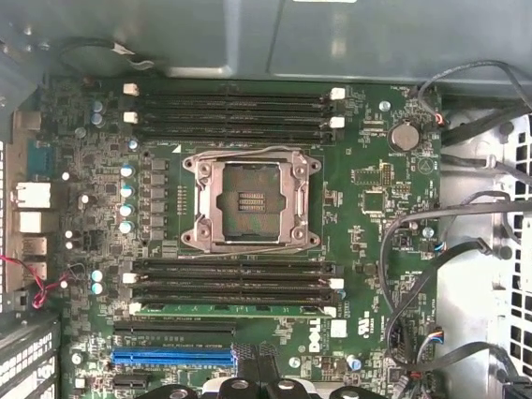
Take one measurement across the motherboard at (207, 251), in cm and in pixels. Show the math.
True size ≈ 25.8 cm
Edges: (24, 251), (378, 251)
Size in the image = 378 - 24 = 354 px
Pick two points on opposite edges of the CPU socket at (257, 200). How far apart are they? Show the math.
True size ≈ 8.3 cm
Edges: (194, 199), (307, 201)
Size in the image = √((307 - 194)² + (201 - 199)²) = 113 px
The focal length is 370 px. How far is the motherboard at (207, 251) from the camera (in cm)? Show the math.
Distance from the camera = focal length · true size / size in the image = 370 · 25.8 / 354 = 27.0 cm
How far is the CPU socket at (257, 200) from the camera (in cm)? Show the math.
Distance from the camera = focal length · true size / size in the image = 370 · 8.3 / 113 = 27.2 cm
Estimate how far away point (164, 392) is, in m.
0.092
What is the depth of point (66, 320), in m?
0.278
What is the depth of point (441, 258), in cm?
26.2
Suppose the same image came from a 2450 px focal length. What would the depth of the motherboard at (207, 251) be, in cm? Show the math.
Distance from the camera = focal length · true size / size in the image = 2450 · 25.8 / 354 = 178.6 cm
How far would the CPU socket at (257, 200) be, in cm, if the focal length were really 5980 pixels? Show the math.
Distance from the camera = focal length · true size / size in the image = 5980 · 8.3 / 113 = 439.2 cm
